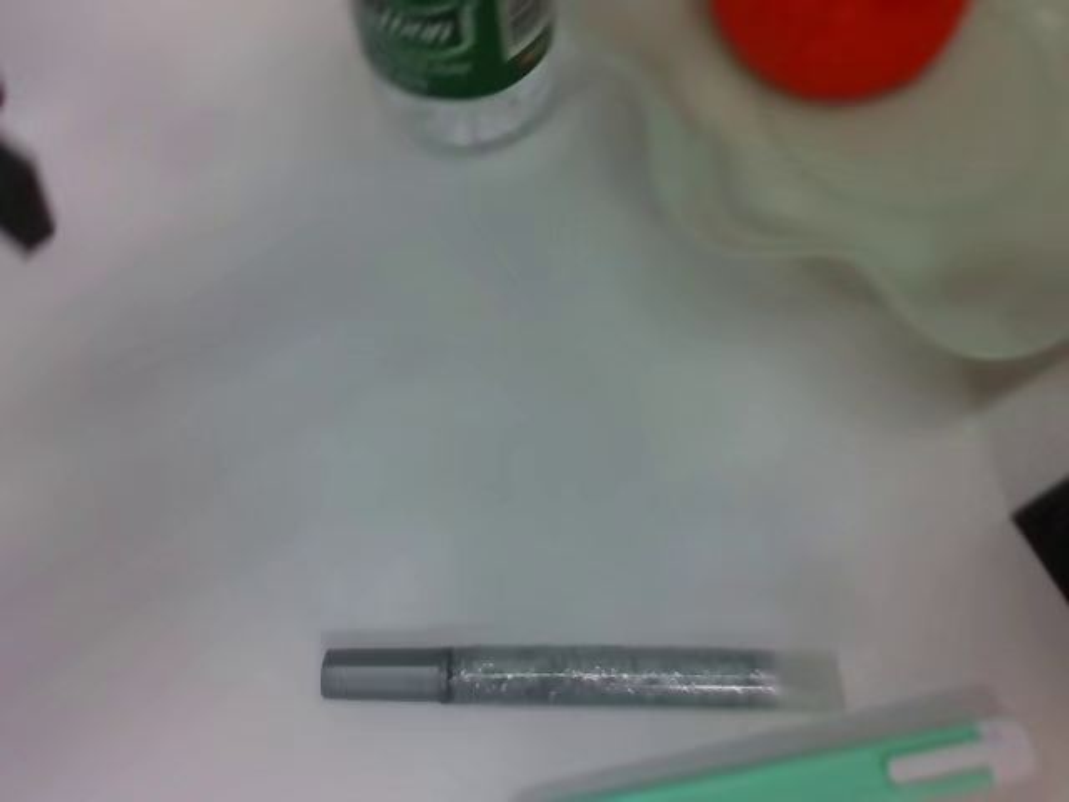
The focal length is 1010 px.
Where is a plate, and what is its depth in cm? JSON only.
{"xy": [867, 218], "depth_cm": 30.9}
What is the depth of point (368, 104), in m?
0.332
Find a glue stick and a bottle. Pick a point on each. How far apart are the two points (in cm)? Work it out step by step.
Glue stick: at (578, 672), depth ≈ 25.5 cm
Bottle: at (455, 57), depth ≈ 27.9 cm
Gap in the image plane ≈ 16.6 cm
Depth gap = 27.9 - 25.5 = 2.4 cm
Total distance = sqrt(gap in the image plane^2 + depth gap^2) = sqrt(16.6^2 + 2.4^2) = 16.8 cm
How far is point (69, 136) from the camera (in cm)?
33.1
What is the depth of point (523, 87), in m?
0.304
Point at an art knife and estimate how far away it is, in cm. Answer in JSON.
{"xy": [800, 767], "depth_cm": 24.9}
